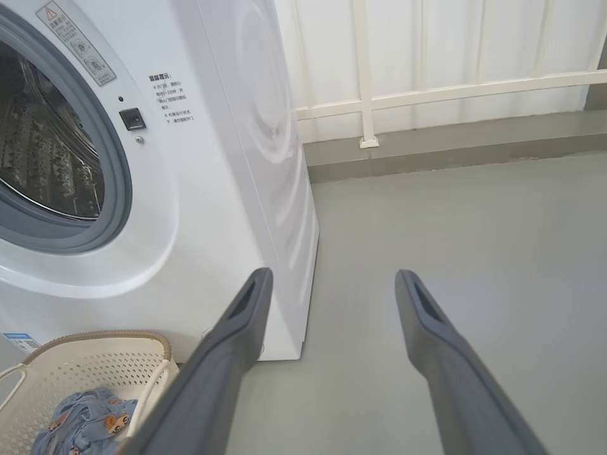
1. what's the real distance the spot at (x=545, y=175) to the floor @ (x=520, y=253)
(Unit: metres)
The real-world distance between the spot at (x=545, y=175) and the floor @ (x=520, y=253) is approximately 0.381 m.
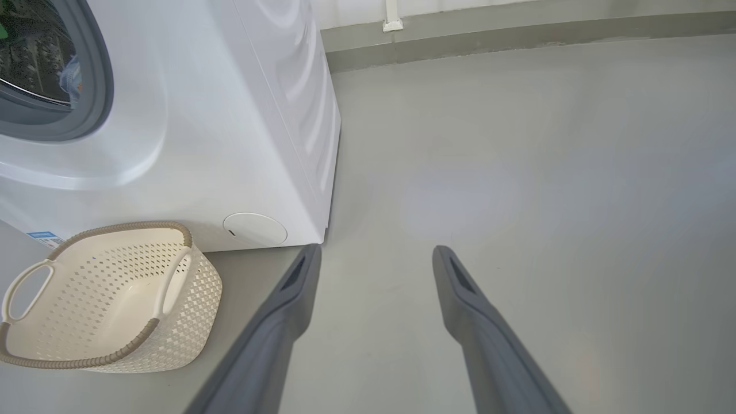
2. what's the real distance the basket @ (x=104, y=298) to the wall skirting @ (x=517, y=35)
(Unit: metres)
The real-world distance between the basket @ (x=104, y=298) and the wall skirting @ (x=517, y=35) is approximately 1.222 m.
